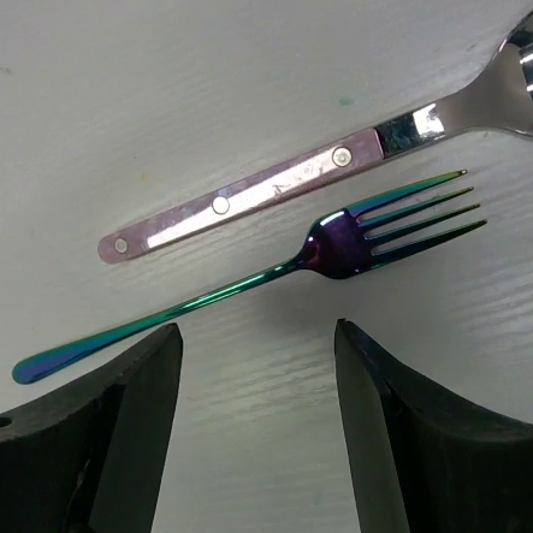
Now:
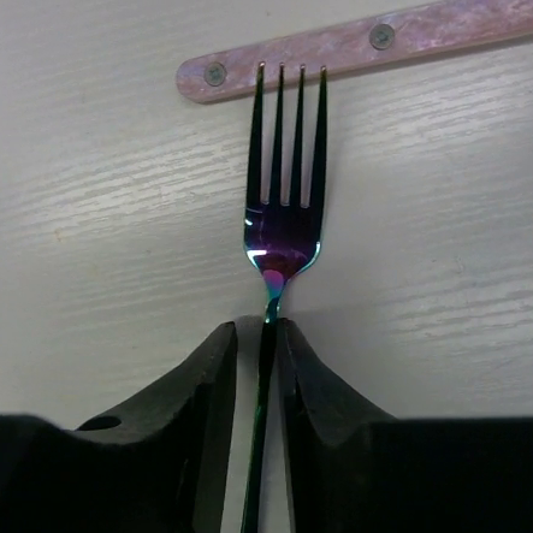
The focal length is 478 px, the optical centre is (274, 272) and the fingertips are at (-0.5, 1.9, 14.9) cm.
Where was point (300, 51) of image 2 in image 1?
[170, 222]
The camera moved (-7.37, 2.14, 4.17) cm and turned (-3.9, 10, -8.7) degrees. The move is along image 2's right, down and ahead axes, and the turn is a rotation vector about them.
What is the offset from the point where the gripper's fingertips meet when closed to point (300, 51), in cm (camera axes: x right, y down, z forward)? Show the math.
Same point in image 1: (170, 222)
Lens distortion: small
Corrected for the turn = (170, 222) rotated by (3.9, -10, 8.7) degrees = (89, 162)
Parallax in x = 89 - 300 = -211 px
Pixels from centre = 89 - 274 = -185 px
Depth = (focal length * move right - pixels from centre * move ahead) / parallax = (478 * (-7.37) - (-185) * 4.17) / (-211) = (-3522.86 - (-771.45)) / (-211) = -2751.41 / (-211) = 13.0 cm
Right of the camera = (x - centre x) * depth / focal length = (300 - 274) * 13.0 / 478 = 0.7 cm
Down from the camera = (y - centre y) * depth / focal length = (51 - 272) * 13.0 / 478 = -6.0 cm
Offset = (right, down, depth) - fingertips = (0.7, -6.0, 13.0) - (-0.5, 1.9, 14.9) = (1.2, -7.9, -1.9) cm
Between the fingers? no
